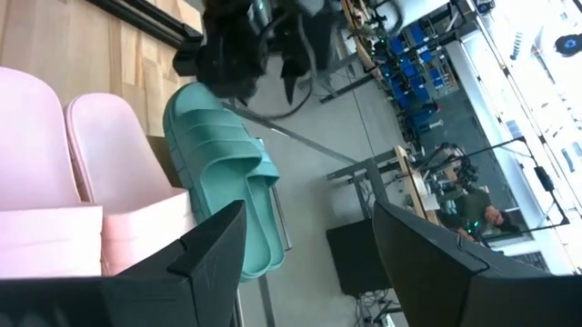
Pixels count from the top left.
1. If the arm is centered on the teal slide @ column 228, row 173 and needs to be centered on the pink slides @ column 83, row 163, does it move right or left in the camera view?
left
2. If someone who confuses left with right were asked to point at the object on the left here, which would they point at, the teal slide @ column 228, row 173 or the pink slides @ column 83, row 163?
the teal slide
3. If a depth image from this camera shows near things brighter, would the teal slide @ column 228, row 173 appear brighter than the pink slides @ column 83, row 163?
no
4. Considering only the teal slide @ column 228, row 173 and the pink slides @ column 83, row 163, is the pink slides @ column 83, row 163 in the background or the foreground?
the foreground
